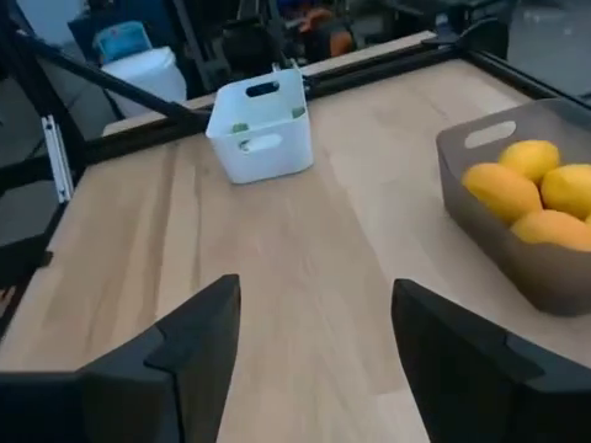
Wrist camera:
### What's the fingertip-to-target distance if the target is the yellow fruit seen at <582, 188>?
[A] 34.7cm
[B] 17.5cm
A

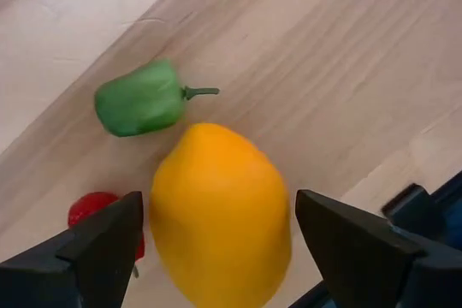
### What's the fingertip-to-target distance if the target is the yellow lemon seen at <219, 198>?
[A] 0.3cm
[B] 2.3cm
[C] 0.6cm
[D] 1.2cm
B

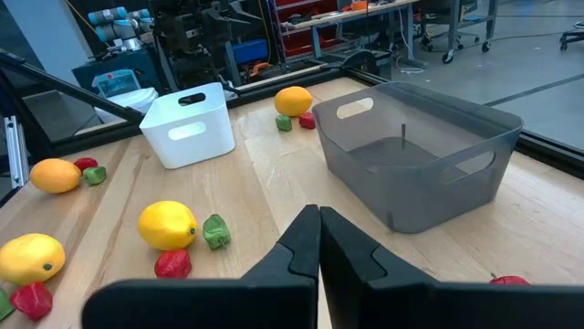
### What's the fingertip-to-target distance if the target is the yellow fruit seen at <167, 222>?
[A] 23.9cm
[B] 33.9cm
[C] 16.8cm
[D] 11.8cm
A

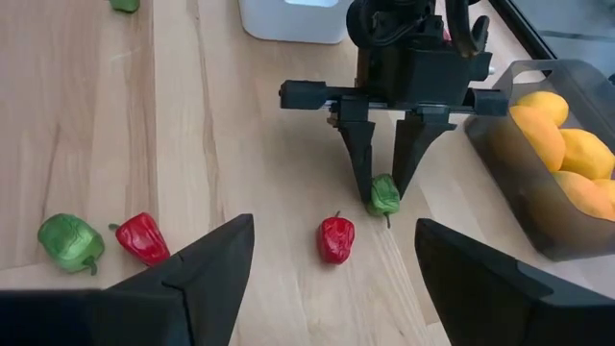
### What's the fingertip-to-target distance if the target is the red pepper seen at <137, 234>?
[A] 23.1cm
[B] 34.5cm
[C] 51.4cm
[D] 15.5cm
D

